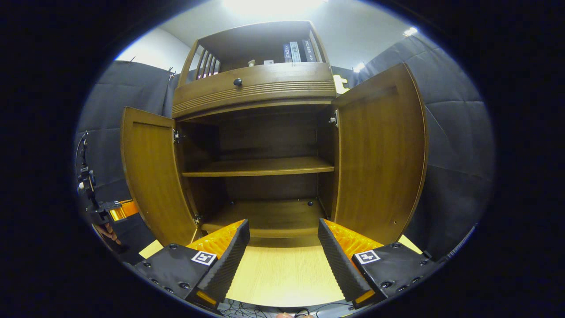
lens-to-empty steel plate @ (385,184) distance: Not in frame.
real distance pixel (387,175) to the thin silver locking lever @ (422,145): Not in the image.
